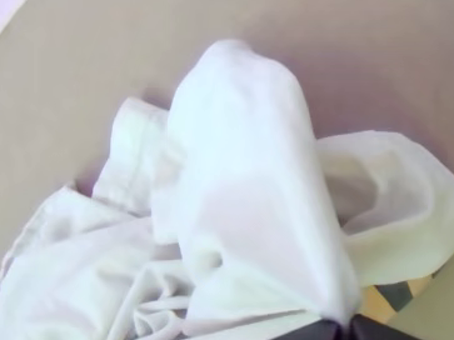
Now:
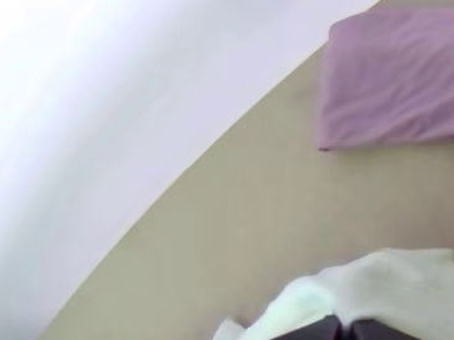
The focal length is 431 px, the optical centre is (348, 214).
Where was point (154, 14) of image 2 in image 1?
out of view
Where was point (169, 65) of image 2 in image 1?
out of view
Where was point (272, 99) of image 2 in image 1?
out of view
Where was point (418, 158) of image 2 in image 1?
out of view
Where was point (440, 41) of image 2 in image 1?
out of view
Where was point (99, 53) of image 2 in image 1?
out of view
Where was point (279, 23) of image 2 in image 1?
out of view
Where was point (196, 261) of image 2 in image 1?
[62, 50]
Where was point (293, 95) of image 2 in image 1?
out of view
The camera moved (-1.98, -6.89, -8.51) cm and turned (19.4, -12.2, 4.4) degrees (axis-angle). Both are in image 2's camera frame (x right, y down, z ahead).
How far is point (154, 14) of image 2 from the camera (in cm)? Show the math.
In image 1: out of view, so can't triangulate
Depth ≈ 38.7 cm
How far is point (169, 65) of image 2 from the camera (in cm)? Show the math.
In image 1: out of view, so can't triangulate
Depth ≈ 44.7 cm
